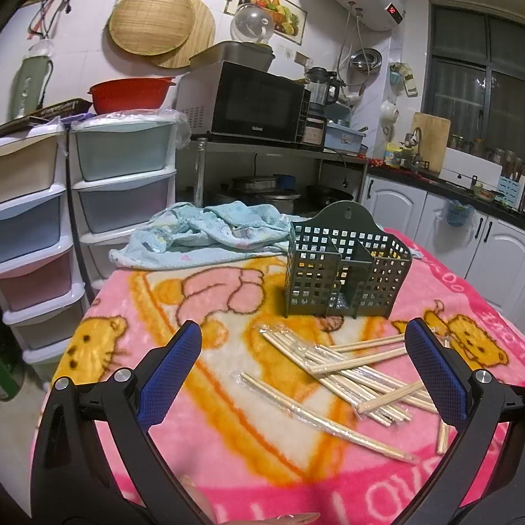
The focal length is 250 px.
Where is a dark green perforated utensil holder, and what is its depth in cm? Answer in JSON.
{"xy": [345, 267], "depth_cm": 34.8}
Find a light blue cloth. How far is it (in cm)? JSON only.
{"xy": [186, 236], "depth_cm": 45.3}
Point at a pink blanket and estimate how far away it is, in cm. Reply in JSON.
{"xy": [260, 463], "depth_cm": 16.0}
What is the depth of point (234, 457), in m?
0.160
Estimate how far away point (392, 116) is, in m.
1.610
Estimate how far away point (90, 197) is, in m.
0.500
